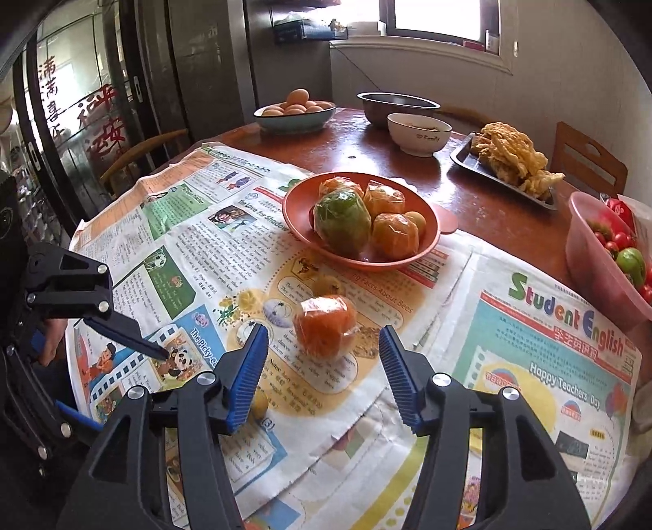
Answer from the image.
Q: Estimate the extra distance from the camera to the point at <518, 144> compared with the point at <452, 323>. I need it in cm. Answer in JSON.
A: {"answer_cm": 10.8}
Q: What's the camera depth reading for the point at <238, 151>? I need it in cm. Answer in JSON.
A: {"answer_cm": 40.7}
Q: Quick one: depth of the point at <182, 156>? I need it in cm. Answer in JSON.
A: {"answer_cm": 45.9}
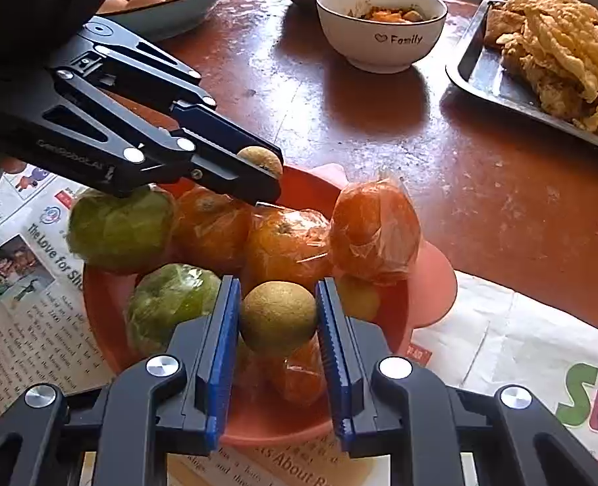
Q: Estimate the extra distance from the camera to the point at <285, 271> compared with the point at <50, 137>. I need it in cm. Answer in JSON.
A: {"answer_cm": 4.6}
Q: What's the camera depth reading for the point at <566, 366>? I need it in cm. Answer in JSON.
A: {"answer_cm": 15.5}
Q: Quick one: depth of the point at <14, 338>? I need it in cm. Answer in JSON.
A: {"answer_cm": 17.3}
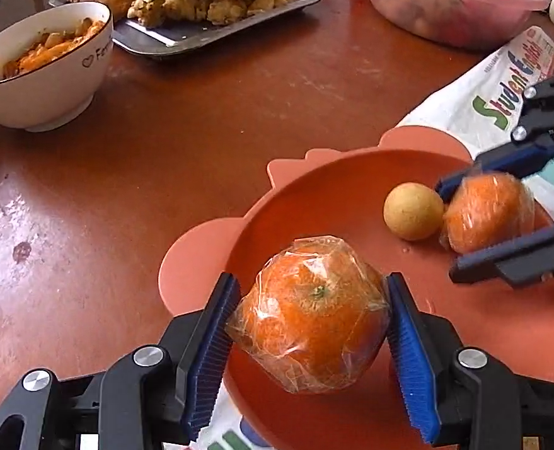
Q: Estimate the extra distance from the camera to the point at <423, 102> compared with the point at <24, 296>. I need it in cm. Answer in JSON.
A: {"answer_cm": 8.7}
Q: What's the camera depth reading for the point at <134, 90>? I need it in cm. Answer in JSON.
A: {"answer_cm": 25.5}
Q: Quick one: depth of the point at <139, 246>? I need it in cm. Answer in JSON.
A: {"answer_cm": 17.5}
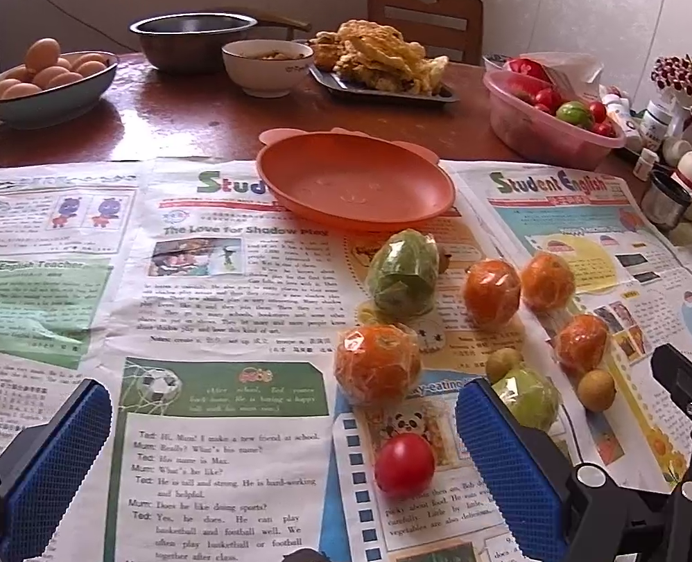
Q: Estimate the extra distance from the camera to the point at <598, 44> compared with the point at <500, 301>. I need it in cm. Answer in JSON.
A: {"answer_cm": 59.5}
Q: What's the camera depth reading for the point at <215, 115>? I need it in cm. Answer in JSON.
A: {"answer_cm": 43.4}
Q: Quick one: depth of the point at <181, 181>? I need it in cm. Answer in JSON.
A: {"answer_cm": 31.9}
